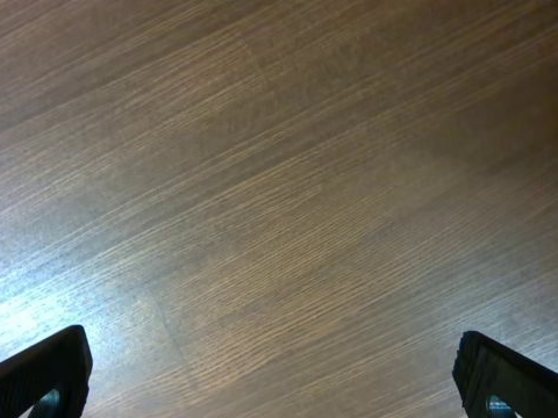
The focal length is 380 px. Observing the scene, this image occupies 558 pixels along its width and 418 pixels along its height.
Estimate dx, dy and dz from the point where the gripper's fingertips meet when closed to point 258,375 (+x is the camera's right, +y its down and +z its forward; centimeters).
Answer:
(-1.7, 10.3, 21.5)

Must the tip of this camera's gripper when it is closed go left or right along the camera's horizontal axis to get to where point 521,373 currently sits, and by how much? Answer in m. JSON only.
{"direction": "right", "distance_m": 0.047}

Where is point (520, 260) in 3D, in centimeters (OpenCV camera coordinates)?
(19.4, 4.2, 30.1)

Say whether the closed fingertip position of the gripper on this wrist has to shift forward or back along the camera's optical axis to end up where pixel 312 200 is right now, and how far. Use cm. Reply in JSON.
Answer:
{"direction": "forward", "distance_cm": 21.0}

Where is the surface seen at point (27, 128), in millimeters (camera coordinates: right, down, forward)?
(-209, -67, 311)

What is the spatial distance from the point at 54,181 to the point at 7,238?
63 millimetres

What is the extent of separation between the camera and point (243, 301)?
309mm

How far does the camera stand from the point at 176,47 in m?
0.30

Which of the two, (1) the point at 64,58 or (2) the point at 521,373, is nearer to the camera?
(2) the point at 521,373

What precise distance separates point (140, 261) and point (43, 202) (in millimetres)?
95

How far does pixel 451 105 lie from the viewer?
0.985 feet

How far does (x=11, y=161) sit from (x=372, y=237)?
30.6cm

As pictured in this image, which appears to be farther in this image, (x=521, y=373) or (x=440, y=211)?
(x=440, y=211)

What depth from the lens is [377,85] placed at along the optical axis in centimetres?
30.2

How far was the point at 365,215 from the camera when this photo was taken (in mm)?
304

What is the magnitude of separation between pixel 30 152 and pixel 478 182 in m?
0.37

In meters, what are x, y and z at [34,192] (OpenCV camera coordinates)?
(-0.204, -0.014, 0.312)

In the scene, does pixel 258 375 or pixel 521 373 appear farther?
pixel 258 375

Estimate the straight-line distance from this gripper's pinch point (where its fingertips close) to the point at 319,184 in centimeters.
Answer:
21.9

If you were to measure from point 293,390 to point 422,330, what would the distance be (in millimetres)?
116

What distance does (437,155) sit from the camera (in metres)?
0.30

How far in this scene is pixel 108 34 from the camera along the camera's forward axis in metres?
0.31

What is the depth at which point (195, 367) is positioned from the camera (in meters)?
0.31

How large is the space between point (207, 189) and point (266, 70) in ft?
0.35

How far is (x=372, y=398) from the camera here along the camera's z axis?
12.10 inches
